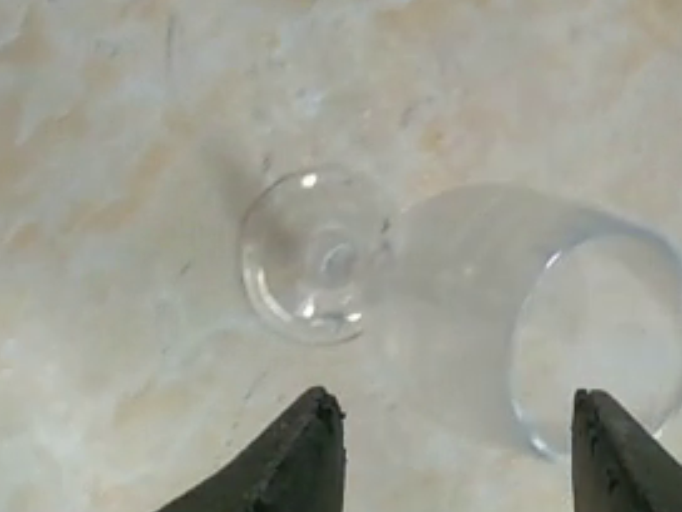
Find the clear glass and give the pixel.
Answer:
(567, 317)

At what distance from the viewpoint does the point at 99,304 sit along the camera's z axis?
0.355m

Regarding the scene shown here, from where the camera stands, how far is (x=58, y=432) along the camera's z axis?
35.4 centimetres

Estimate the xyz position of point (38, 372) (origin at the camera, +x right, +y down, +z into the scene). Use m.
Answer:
(-0.103, 0.040, 0.349)

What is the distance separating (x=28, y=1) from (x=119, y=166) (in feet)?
0.198

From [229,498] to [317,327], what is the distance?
0.934 ft

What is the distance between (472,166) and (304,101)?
7.8 cm

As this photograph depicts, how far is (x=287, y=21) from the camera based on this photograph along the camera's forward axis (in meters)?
0.370

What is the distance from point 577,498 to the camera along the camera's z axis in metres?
0.150

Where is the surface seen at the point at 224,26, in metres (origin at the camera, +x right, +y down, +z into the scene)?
(-0.041, -0.082, 0.361)

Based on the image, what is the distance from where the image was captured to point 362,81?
0.383 metres

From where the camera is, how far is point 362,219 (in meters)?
0.389

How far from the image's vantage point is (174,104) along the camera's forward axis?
357 mm

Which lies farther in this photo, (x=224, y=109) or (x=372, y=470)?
(x=372, y=470)

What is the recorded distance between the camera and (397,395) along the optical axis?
1.324 ft

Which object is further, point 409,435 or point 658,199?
point 658,199

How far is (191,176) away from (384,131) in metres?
0.078

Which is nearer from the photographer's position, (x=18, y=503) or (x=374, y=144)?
(x=18, y=503)
